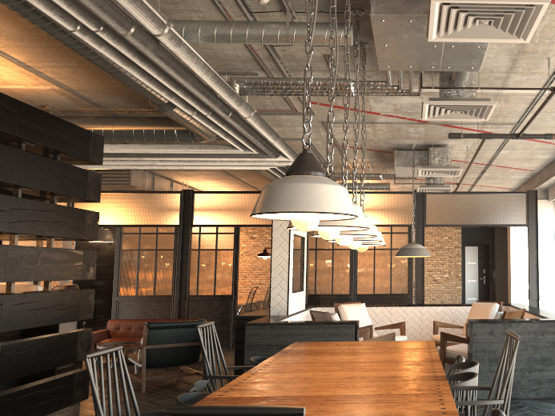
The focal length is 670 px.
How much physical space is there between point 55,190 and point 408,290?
725cm

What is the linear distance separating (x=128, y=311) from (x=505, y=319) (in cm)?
800

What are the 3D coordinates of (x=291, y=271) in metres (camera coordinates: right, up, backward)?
(0.20, -0.80, -8.66)

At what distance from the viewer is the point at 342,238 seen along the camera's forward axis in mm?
3600

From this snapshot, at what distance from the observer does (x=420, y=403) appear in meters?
2.90

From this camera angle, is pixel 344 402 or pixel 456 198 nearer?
pixel 344 402

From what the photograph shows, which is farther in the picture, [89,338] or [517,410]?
[89,338]

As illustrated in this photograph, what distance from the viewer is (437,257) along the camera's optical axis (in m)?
15.8

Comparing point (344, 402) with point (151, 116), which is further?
point (151, 116)

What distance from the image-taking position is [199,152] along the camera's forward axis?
8.09m

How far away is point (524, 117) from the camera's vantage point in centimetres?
710

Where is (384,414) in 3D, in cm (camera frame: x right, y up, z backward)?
(44, -84, -272)

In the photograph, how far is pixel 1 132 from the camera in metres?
5.89

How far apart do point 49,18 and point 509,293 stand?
12424 millimetres

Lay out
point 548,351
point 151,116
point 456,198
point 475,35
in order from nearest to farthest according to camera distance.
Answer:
point 475,35, point 548,351, point 151,116, point 456,198

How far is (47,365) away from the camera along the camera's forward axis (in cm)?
652

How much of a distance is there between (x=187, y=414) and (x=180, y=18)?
3.57m

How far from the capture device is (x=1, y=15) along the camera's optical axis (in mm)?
5106

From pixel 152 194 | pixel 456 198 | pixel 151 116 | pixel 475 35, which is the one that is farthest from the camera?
pixel 152 194

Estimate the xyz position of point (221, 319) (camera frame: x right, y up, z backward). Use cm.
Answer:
(-93, -203, -1284)

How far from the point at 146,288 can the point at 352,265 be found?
3.75m

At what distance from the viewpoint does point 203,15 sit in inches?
188

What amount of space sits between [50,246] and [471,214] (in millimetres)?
6800
